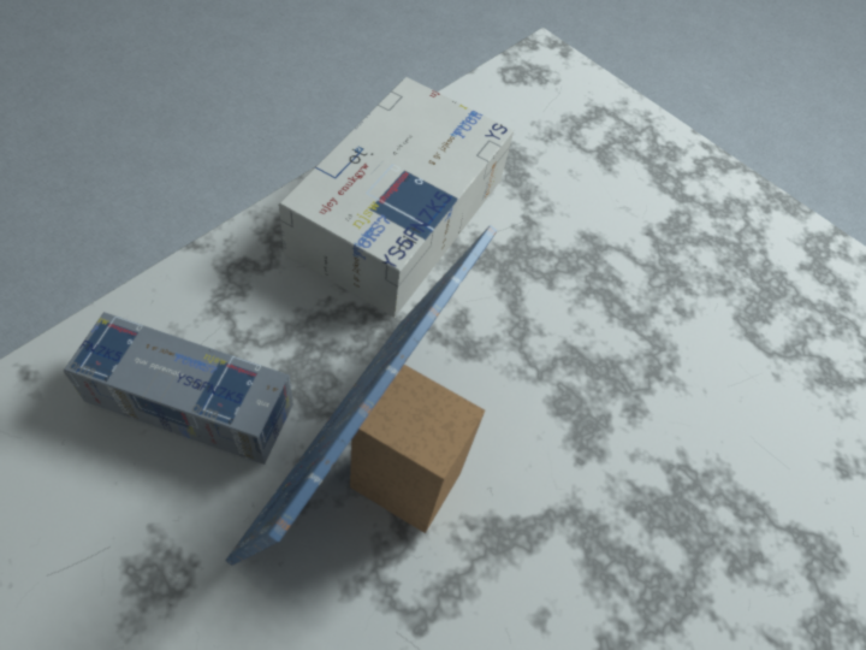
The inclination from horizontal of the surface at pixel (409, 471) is 90 degrees.
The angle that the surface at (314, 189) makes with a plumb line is 90 degrees.
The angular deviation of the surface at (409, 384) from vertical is 90 degrees.
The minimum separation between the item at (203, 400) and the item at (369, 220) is 0.09 m.
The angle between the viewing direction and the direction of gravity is 32 degrees.
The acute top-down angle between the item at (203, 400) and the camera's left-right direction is 18 degrees.
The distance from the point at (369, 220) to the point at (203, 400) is 0.14 m.
